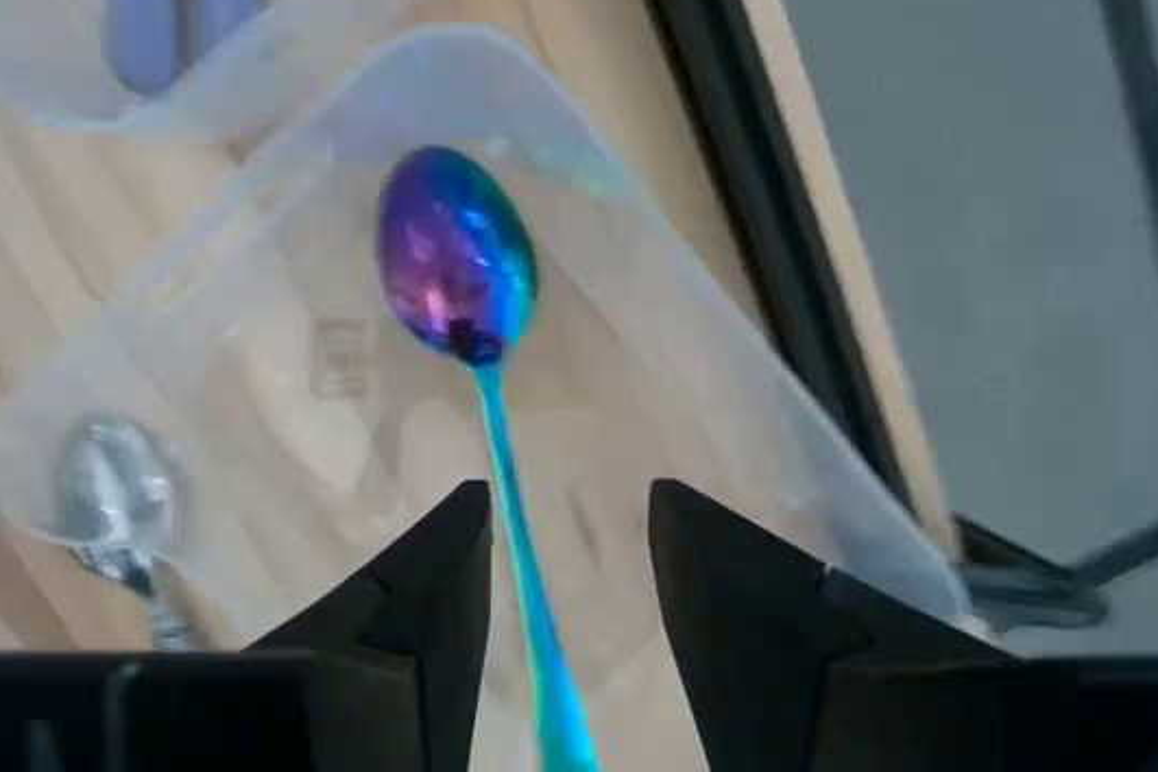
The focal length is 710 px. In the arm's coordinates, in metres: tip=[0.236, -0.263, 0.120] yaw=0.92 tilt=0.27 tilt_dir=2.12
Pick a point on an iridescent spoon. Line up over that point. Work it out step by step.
Iridescent spoon: at (459, 269)
Spot straight below the gripper: (509, 400)
Gap right in the image ≈ -0.017 m
Gap up in the image ≈ 0.040 m
Image right, in the arm's axes = (cos(yaw), sin(yaw)) = (cos(0.92), sin(0.92)) = (0.606, 0.796)
Image up, in the arm's axes = (-sin(yaw), cos(yaw)) = (-0.796, 0.606)
Move = gap right × image right + gap up × image up = -0.017 × (0.606, 0.796) + 0.040 × (-0.796, 0.606) = (-0.042, 0.011) m
Target = tip + move = (0.236, -0.263) + (-0.042, 0.011) = (0.194, -0.252) m
Distance to move = √((-0.042)² + 0.011²) = 0.043 m
Already lined up (within 0.02 m)? 0.043 ≥ 0.02, so no
